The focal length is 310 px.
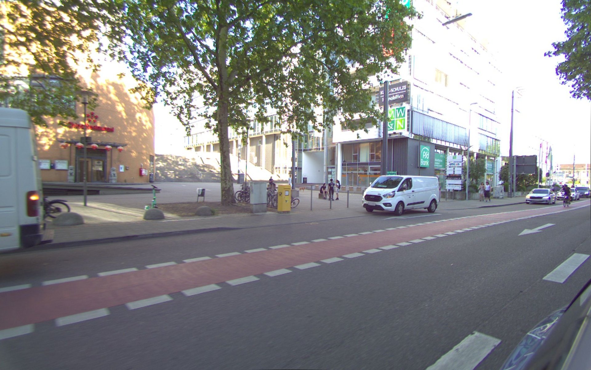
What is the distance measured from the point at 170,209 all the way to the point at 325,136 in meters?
37.5

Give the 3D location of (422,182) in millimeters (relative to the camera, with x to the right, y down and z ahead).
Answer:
(6920, 73, 16203)

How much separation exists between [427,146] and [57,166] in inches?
1568

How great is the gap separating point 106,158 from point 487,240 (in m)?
31.9

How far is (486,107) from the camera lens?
52.3 meters

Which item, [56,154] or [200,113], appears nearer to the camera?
[200,113]

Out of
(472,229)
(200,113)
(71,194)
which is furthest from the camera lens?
(71,194)

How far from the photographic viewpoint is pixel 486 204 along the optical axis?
23.5 meters

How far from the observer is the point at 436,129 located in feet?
130

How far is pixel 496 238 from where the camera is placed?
8516mm

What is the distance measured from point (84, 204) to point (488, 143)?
5980cm

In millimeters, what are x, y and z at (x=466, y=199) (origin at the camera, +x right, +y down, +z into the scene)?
(15039, 1531, 26257)

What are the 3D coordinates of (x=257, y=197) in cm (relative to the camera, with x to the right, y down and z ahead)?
(-156, 71, 1409)

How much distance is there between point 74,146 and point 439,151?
141 feet

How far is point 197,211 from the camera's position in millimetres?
12839

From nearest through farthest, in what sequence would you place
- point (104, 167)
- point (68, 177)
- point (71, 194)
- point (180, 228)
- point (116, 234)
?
1. point (116, 234)
2. point (180, 228)
3. point (71, 194)
4. point (68, 177)
5. point (104, 167)

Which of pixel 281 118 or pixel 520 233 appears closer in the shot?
pixel 520 233

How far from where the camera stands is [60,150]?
27.6 m

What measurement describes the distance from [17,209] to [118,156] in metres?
29.4

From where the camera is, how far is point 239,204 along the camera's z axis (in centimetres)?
1603

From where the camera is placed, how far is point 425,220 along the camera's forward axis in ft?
41.4

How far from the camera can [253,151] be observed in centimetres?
6251

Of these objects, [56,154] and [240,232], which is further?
[56,154]
